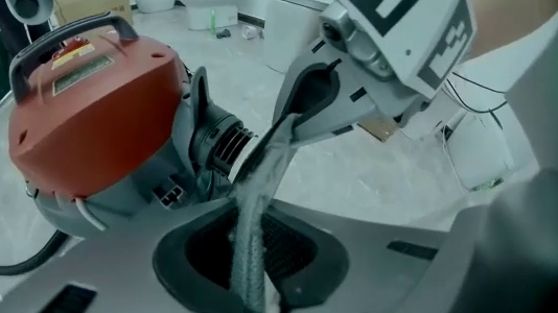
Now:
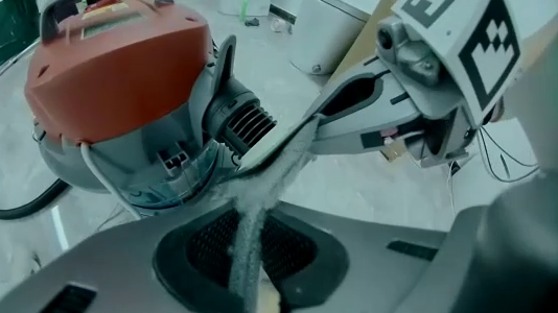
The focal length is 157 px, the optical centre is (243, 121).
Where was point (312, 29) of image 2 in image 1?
[282, 31]
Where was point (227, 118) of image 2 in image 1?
[212, 148]
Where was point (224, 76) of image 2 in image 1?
[201, 106]
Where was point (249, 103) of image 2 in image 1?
[231, 128]
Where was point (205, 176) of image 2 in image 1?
[205, 197]
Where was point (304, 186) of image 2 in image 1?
[305, 185]
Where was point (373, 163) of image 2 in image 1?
[368, 146]
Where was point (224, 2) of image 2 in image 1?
[192, 19]
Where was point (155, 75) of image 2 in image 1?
[133, 120]
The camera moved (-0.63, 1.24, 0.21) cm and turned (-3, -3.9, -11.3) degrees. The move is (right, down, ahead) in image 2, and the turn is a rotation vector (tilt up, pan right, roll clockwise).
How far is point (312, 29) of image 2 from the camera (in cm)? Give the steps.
In image 1: (282, 31)
Lens distortion: too large to triangulate
Depth ~ 74.3 cm
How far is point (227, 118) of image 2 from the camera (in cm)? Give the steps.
In image 1: (212, 148)
Lens distortion: small
Without the rotation = (212, 148) rotated by (3, 3.9, 11.3) degrees = (219, 134)
Disparity in y = 134 - 118 = 16 px
Pixels from centre = 134 - 121 = 13 px
Depth = (focal length * move down - pixels from centre * move ahead) / disparity = (157 * 1.24 - 13 * 0.21) / 16 = (194.68 - 2.73) / 16 = 191.95 / 16 = 12.0 cm
